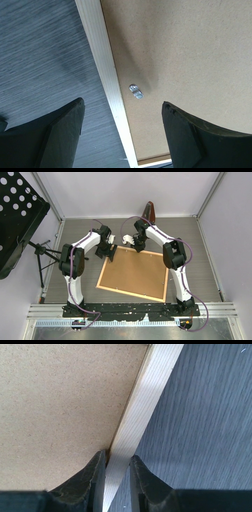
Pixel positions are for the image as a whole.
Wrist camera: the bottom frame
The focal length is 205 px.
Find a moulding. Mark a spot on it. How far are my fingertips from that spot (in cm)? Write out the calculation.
Where the fingertips would meet: at (117, 457), depth ≈ 14.9 cm
Moulding: at (152, 386), depth ≈ 12.6 cm
Forward = object depth − fingertip depth = 12.6 − 14.9 = -2.3 cm
Right of the fingertips ≈ 2.2 cm
Down from the fingertips ≈ -4.6 cm
Total distance = √(forward² + right² + down²) = √((-2.3)² + 2.2² + (-4.6)²) = 5.6 cm
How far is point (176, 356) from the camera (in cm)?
11.8
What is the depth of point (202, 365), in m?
0.13
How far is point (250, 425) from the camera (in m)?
0.15
